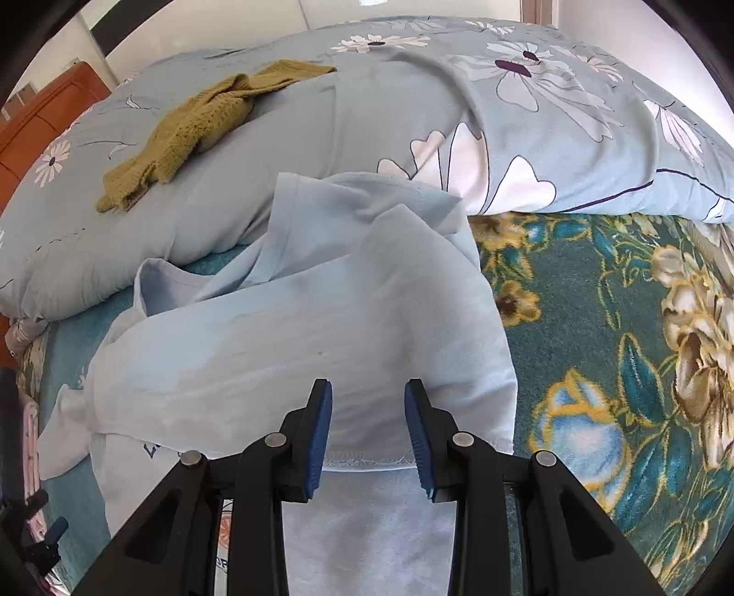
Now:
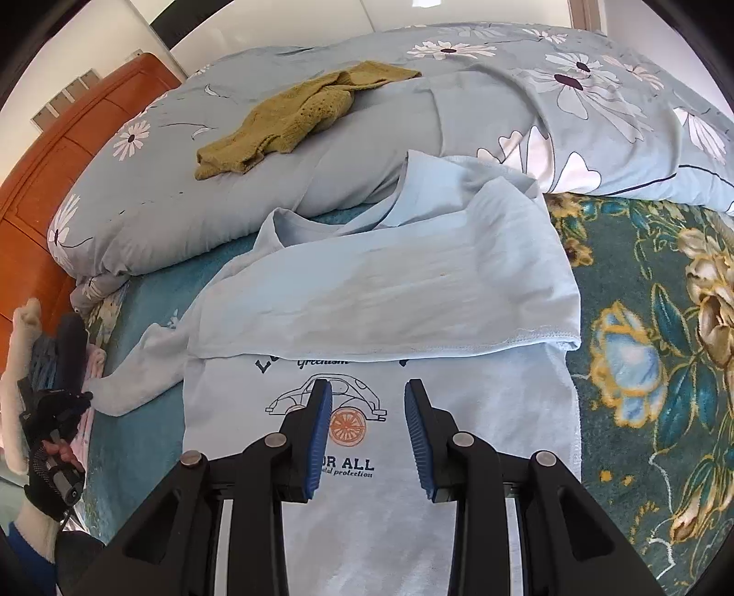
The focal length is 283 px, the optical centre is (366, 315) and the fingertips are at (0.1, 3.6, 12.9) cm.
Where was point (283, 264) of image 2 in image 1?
[149, 337]
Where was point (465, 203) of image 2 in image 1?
[355, 243]
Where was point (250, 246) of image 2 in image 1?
[132, 302]
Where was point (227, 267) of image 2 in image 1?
[113, 328]
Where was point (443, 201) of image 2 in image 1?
[326, 240]
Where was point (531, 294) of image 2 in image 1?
[441, 389]
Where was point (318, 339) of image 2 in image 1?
[190, 430]
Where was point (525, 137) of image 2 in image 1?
[448, 139]
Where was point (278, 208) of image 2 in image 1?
[149, 258]
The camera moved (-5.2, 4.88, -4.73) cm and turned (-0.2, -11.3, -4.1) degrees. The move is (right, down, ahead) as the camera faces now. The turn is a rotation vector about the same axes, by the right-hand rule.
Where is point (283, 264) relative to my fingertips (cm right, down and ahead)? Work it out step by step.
Match in image 1: (149, 337)
Lens distortion: too large to triangulate
Depth ≈ 22.9 cm
Right of the camera ≈ -7.0 cm
Down from the camera ≈ -4.3 cm
Offset = (right, down, depth) - fingertips = (-7.0, -4.3, 22.9) - (0.1, 3.6, 12.9) = (-7.1, -7.9, 10.0) cm
Would closing now pinch that exact spot? no
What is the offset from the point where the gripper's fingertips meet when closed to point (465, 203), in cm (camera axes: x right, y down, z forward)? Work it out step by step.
Match in image 1: (355, 243)
Lens distortion: too large to triangulate
Depth ≈ 20.8 cm
Right of the camera ≈ 8.1 cm
Down from the camera ≈ -9.2 cm
Offset = (right, down, depth) - fingertips = (8.1, -9.2, 20.8) - (0.1, 3.6, 12.9) = (8.0, -12.8, 7.9) cm
Would closing now pinch that exact spot? no
